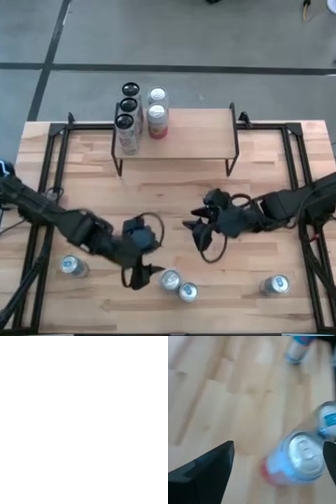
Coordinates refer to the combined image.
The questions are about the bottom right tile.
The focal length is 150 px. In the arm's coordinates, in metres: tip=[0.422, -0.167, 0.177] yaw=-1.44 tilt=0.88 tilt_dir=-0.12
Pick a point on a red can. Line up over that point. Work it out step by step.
Red can: at (294, 458)
Spot straight below the gripper: (241, 479)
Error right in the picture ≈ 0.042 m
Error up in the picture ≈ 0.011 m
Picture right, in the arm's axes = (cos(yaw), sin(yaw)) = (cos(-1.44), sin(-1.44)) = (0.130, -0.991)
Picture up, in the arm's axes = (-sin(yaw), cos(yaw)) = (0.991, 0.130)
Move = error right × picture right + error up × picture up = 0.042 × (0.130, -0.991) + 0.011 × (0.991, 0.130) = (0.016, -0.040) m
New position = tip + move = (0.422, -0.167) + (0.016, -0.040) = (0.438, -0.207) m
Length of the move = √(0.016² + (-0.040)²) = 0.043 m
Lined up to begin with (within 0.02 m)? 0.043 ≥ 0.02, so no
